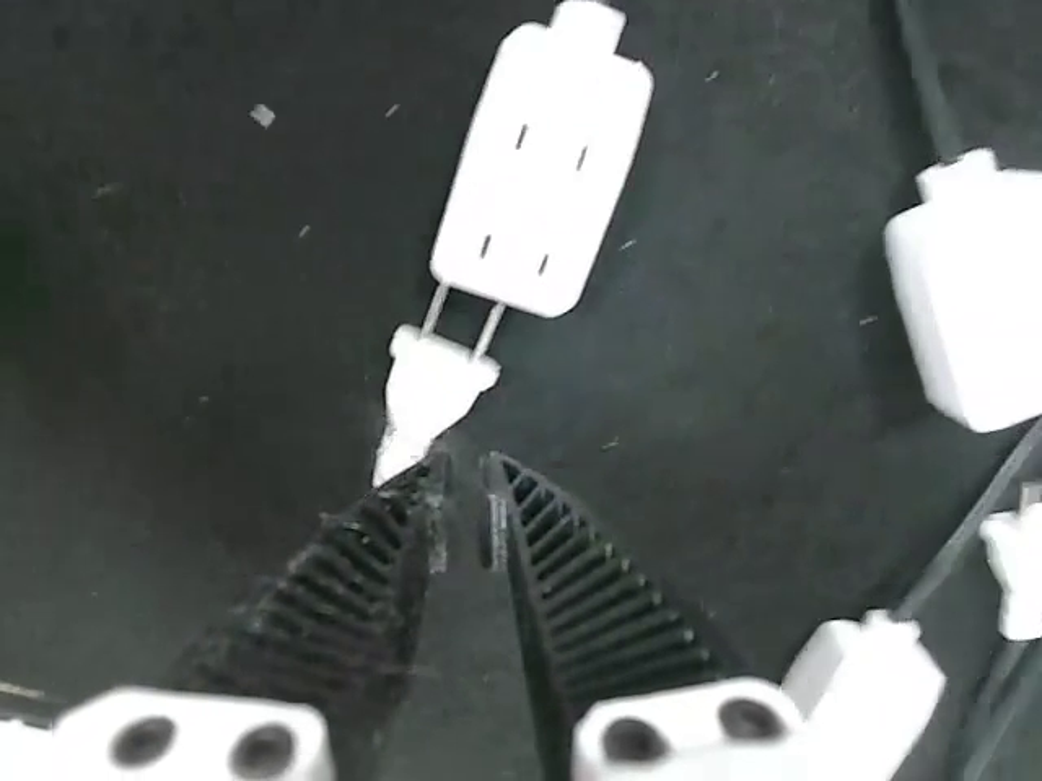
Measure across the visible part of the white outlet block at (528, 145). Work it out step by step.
Physical size: about 3.0 cm
Opposite edges: (471, 126), (624, 178)
Size in the image = sqrt((624 - 471)^2 + (178 - 126)^2) = 162 px
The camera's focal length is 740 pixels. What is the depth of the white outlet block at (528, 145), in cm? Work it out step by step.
Distance from the camera = focal length * physical size / size in the image = 740 * 3.0 / 162 = 13.7 cm
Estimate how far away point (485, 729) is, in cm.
22.3
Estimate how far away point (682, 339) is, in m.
0.172
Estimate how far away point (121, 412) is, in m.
0.177
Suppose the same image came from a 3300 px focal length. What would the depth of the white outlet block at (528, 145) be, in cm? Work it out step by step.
Distance from the camera = focal length * physical size / size in the image = 3300 * 3.0 / 162 = 61.1 cm
